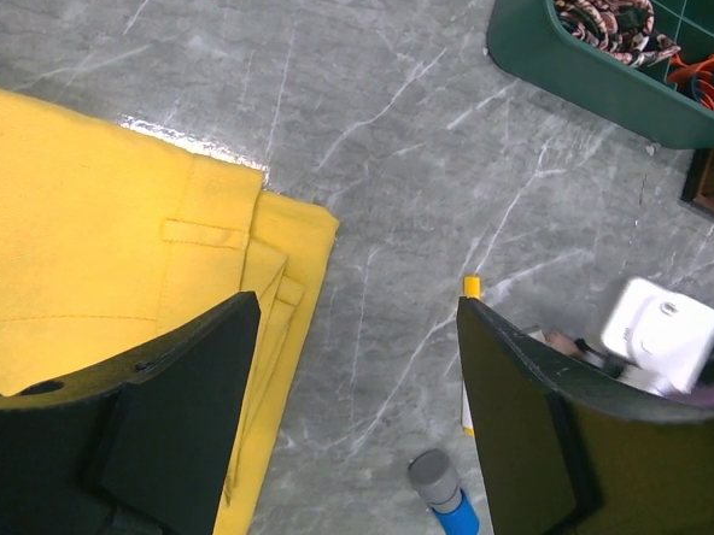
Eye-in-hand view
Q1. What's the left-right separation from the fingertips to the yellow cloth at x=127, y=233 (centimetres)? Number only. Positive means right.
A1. -12.8

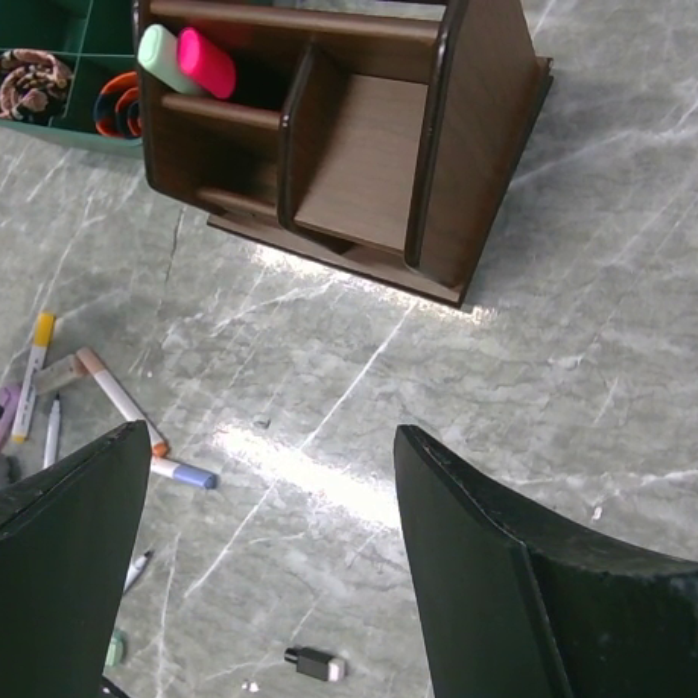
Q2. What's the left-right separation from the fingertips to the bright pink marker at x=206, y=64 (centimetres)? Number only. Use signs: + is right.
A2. -4.2

